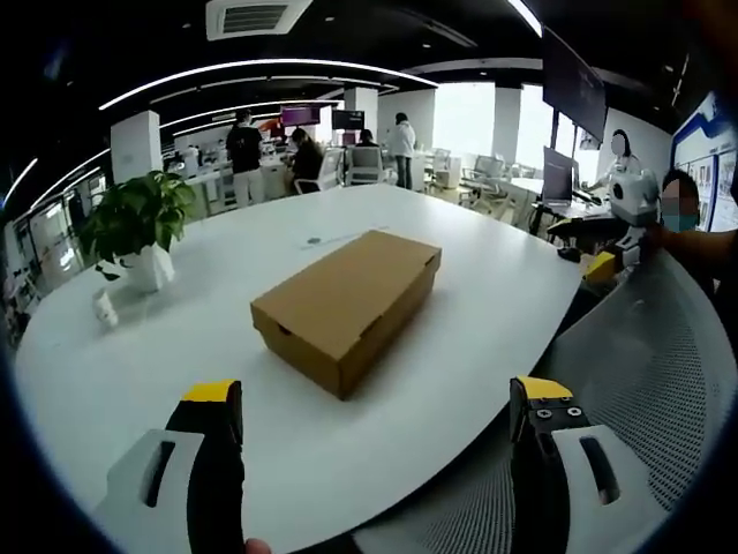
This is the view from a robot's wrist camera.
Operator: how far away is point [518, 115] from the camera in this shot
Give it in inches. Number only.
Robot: 140.7
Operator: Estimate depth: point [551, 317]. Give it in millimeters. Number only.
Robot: 396
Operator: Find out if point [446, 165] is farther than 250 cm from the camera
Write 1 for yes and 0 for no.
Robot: 1
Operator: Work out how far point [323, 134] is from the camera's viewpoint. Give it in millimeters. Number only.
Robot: 4201
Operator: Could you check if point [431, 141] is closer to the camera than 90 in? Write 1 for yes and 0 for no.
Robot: 0
